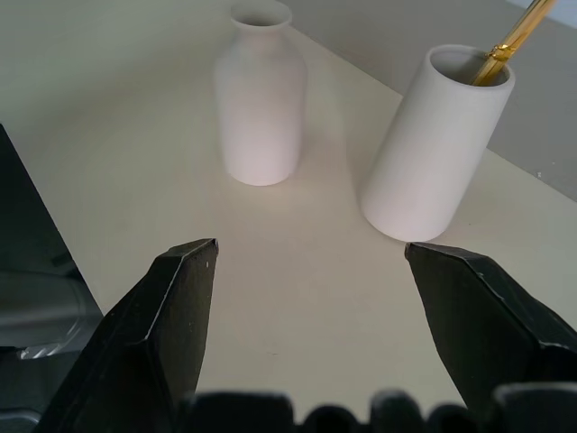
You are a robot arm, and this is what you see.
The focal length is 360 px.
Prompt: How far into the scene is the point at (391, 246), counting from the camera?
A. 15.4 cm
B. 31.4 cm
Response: B

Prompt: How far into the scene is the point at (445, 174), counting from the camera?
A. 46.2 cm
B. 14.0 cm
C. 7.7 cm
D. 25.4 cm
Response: D

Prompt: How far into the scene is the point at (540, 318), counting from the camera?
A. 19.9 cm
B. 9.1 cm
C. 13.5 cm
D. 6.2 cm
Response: D

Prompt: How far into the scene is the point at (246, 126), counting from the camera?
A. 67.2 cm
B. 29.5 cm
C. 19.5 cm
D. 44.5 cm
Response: B

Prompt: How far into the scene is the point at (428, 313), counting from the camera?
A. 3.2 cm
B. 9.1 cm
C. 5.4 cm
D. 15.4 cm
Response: B

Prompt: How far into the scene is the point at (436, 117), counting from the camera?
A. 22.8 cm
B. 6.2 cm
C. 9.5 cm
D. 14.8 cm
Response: A

